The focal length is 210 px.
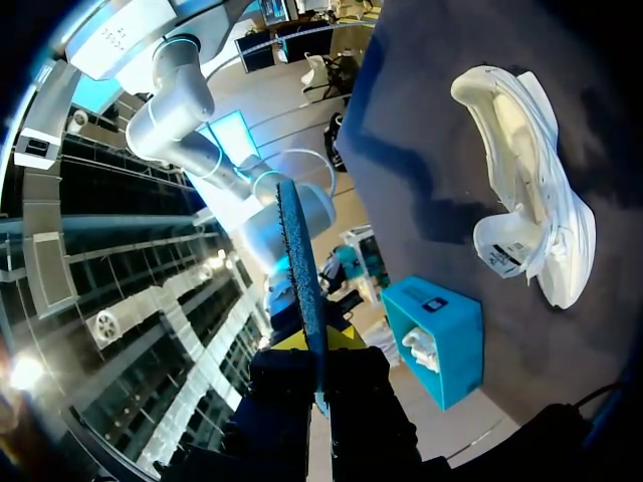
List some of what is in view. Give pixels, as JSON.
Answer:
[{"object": "shoe", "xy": [532, 192]}, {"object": "thin insole", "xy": [299, 272]}]

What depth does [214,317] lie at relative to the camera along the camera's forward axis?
5.12 meters

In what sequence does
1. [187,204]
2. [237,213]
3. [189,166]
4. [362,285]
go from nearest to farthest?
[189,166] → [237,213] → [362,285] → [187,204]

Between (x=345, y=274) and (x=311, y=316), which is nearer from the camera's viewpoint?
(x=311, y=316)

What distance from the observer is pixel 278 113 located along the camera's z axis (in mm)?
1975

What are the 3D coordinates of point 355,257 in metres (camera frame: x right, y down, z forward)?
(0.339, 0.111, 2.020)

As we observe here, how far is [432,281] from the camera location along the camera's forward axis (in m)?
0.58

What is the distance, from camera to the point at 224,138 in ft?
4.68

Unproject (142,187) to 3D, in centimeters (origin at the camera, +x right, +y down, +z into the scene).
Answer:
(-441.0, -145.9, 375.1)

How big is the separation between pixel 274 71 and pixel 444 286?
2673 mm

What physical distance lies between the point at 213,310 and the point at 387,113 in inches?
239.43

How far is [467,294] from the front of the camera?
0.41 m

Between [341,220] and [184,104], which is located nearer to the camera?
[184,104]

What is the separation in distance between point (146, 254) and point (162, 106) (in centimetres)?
502.4

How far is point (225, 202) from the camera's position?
1.79 m

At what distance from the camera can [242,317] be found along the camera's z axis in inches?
240.06

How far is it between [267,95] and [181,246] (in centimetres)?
463.1

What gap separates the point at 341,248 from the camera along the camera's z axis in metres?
2.09
